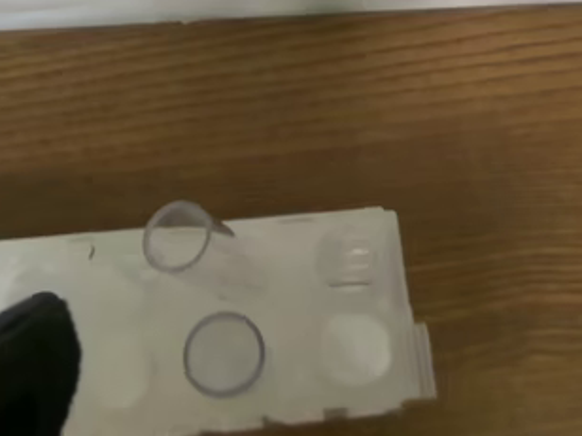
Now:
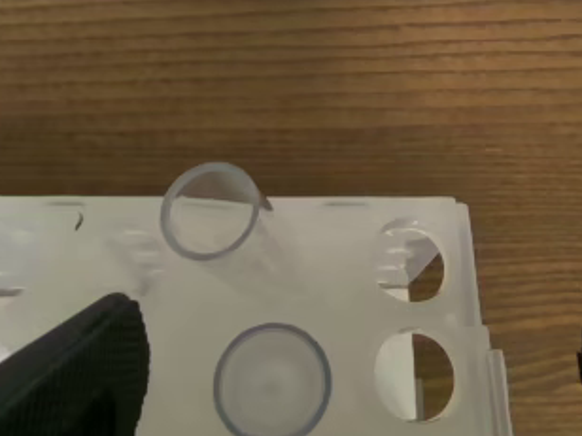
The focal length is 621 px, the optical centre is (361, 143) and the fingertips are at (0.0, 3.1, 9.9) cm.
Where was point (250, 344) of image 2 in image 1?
[208, 328]
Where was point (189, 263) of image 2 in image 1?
[167, 275]
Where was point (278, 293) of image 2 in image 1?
[239, 292]
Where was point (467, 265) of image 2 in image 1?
[395, 261]
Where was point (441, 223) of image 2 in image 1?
[373, 229]
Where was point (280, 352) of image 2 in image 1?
[229, 332]
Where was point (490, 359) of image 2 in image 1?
[416, 331]
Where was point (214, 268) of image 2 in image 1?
[184, 278]
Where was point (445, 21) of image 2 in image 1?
[404, 45]
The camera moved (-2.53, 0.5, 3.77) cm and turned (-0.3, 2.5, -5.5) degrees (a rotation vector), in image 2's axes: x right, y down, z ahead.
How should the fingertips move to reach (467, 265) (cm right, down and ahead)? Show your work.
Match in image 1: (395, 261)
Lens distortion: small
Without the rotation = (395, 261) rotated by (0.3, -2.5, 5.5) degrees = (357, 259)
Parallax in x = 357 - 467 = -110 px
Pixels from centre = 357 - 361 = -4 px
Depth = (focal length · move right - pixels from centre · move ahead) / parallax = (621 · (-2.53) - (-4) · 3.77) / (-110) = (-1571.13 - (-15.08)) / (-110) = -1556.05 / (-110) = 14.1 cm
Right of the camera = (x - centre x) · depth / focal length = (467 - 361) · 14.1 / 621 = 2.4 cm
Down from the camera = (y - centre y) · depth / focal length = (265 - 143) · 14.1 / 621 = 2.8 cm
From the fingertips = (right, down, depth) - fingertips = (2.4, 2.8, 14.1) - (0.0, 3.1, 9.9) = (2.4, -0.3, 4.2) cm
Between the fingers? no
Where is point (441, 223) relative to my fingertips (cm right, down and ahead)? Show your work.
Match in image 1: (373, 229)
Lens distortion: small
Without the rotation = (373, 229) rotated by (0.3, -2.5, 5.5) degrees = (338, 225)
Parallax in x = 338 - 441 = -103 px
Pixels from centre = 338 - 361 = -23 px
Depth = (focal length · move right - pixels from centre · move ahead) / parallax = (621 · (-2.53) - (-23) · 3.77) / (-103) = (-1571.13 - (-86.71)) / (-103) = -1484.42 / (-103) = 14.4 cm
Right of the camera = (x - centre x) · depth / focal length = (441 - 361) · 14.4 / 621 = 1.9 cm
Down from the camera = (y - centre y) · depth / focal length = (223 - 143) · 14.4 / 621 = 1.9 cm
From the fingertips = (right, down, depth) - fingertips = (1.9, 1.9, 14.4) - (0.0, 3.1, 9.9) = (1.9, -1.2, 4.5) cm
Between the fingers? no
